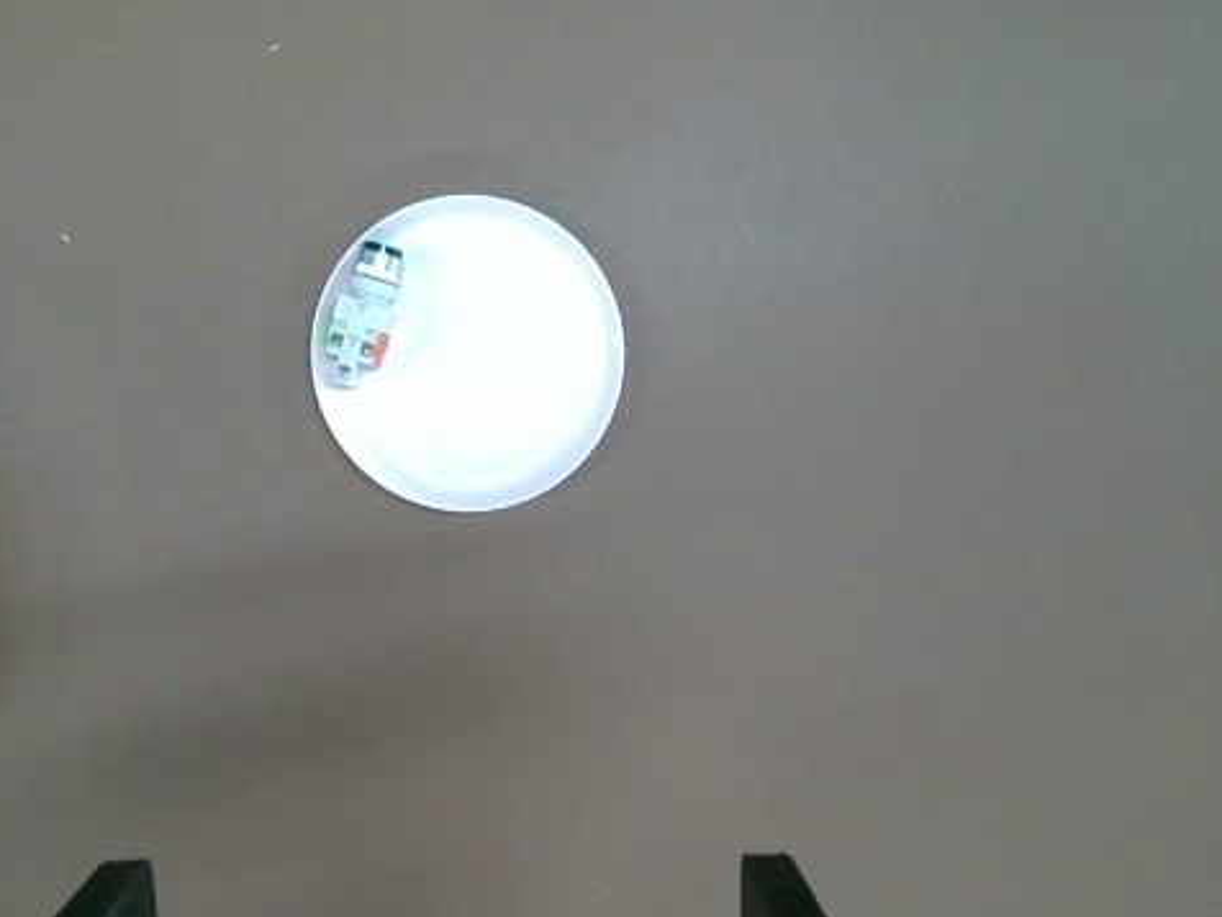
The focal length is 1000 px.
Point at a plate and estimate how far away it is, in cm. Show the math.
Position in the image: (489, 401)
Endpoints: (311, 354), (625, 354)
Apparent span = 625 − 311 = 314 px
True span ≈ 18.6 cm
Distance from the camera = focal length × true span ÷ apparent span = 1000 × 18.6 ÷ 314 = 59.2 cm
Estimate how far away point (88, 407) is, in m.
0.608
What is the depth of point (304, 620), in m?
0.627
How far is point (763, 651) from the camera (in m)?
0.631
